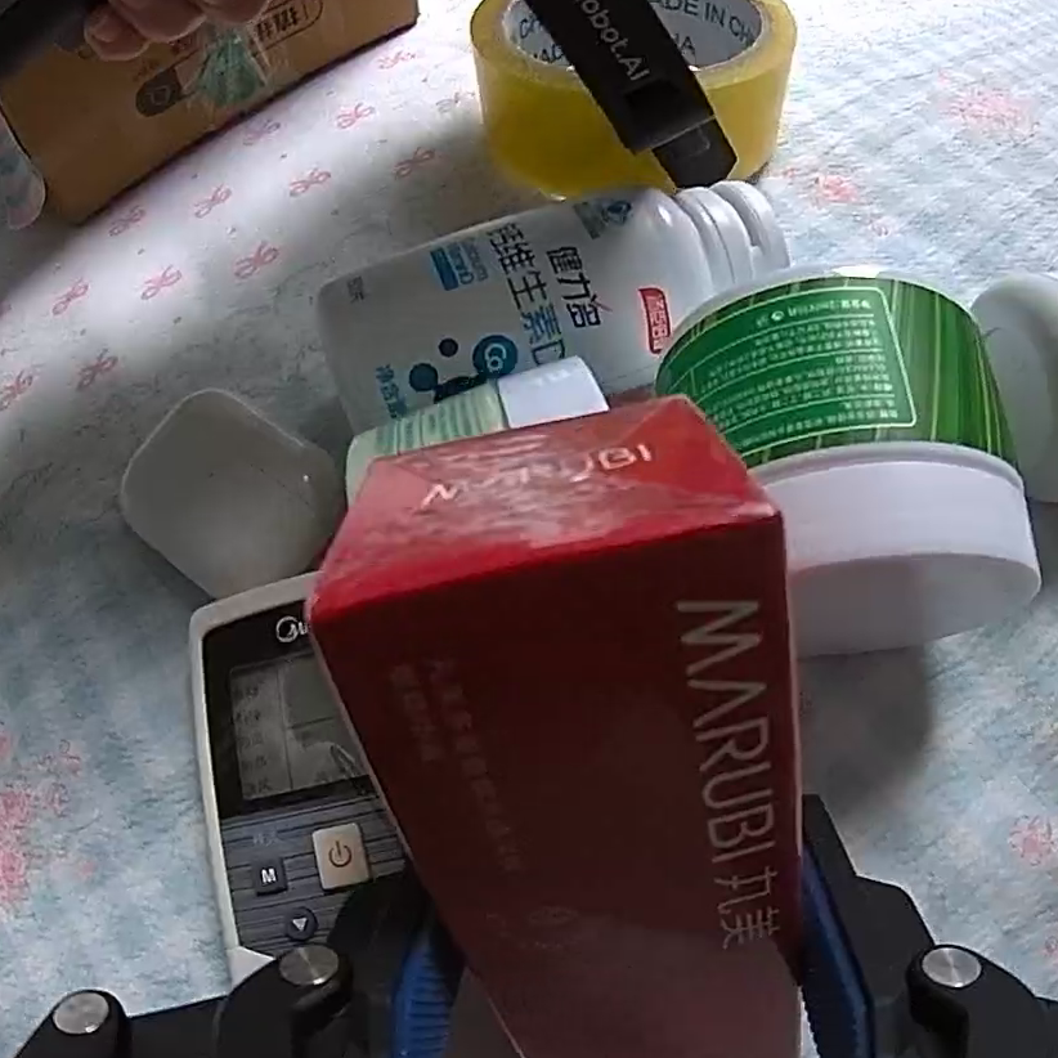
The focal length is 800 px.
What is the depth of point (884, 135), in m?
0.226
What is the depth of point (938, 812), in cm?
15.0
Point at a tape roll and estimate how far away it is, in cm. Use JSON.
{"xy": [547, 133], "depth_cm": 18.0}
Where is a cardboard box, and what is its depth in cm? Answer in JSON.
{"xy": [97, 126], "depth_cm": 19.4}
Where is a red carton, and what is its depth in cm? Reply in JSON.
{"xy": [547, 621], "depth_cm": 6.4}
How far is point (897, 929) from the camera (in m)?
0.084
